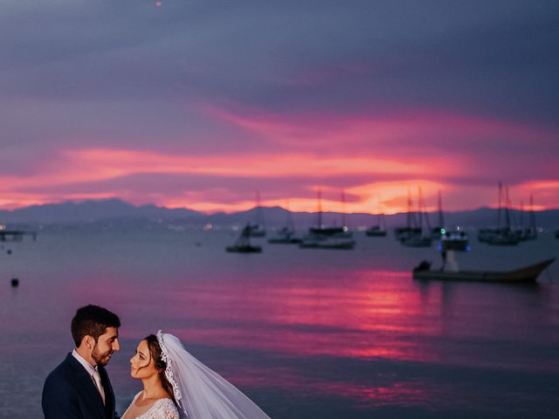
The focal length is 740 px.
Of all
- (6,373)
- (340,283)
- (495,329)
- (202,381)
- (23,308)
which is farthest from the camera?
(340,283)

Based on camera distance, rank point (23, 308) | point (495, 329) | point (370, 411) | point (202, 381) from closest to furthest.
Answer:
point (202, 381) → point (370, 411) → point (495, 329) → point (23, 308)

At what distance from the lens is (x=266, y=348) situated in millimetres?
29344

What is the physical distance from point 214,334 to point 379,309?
598 inches

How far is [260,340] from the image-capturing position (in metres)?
31.8

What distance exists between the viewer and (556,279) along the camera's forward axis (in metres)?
67.5

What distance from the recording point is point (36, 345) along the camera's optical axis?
3020 cm

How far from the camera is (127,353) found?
27.1 metres

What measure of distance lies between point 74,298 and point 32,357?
2598 cm

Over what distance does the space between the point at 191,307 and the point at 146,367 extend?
136ft

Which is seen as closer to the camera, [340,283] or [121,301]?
[121,301]

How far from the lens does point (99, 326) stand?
462 cm

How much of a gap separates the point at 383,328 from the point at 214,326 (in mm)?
8347

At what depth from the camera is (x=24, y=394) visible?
1973 cm

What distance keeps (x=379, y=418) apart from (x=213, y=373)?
43.6ft

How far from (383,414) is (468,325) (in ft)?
69.4

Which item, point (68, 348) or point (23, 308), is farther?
point (23, 308)

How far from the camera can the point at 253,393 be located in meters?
20.5

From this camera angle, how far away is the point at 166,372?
496 centimetres

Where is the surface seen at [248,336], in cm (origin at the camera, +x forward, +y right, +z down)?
(3300, -138, 564)

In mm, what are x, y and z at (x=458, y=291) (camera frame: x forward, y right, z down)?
(55781, 13459, 6189)

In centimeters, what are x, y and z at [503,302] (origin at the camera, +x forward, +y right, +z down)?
(4844, 1459, 606)
